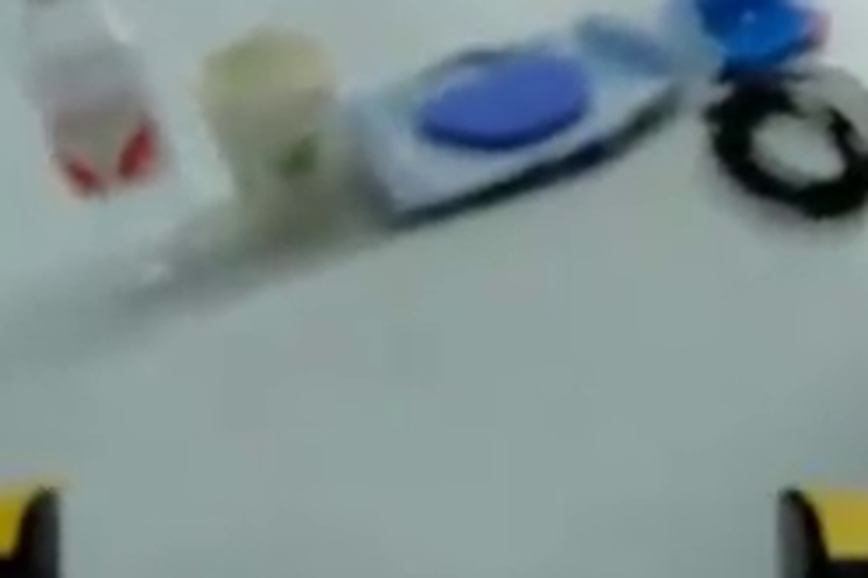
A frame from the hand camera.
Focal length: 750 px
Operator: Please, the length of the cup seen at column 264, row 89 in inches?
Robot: Roughly 3.9 in
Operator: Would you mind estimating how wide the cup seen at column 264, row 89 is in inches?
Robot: Roughly 2.2 in
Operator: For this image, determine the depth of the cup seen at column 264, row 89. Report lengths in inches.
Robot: Roughly 13.2 in
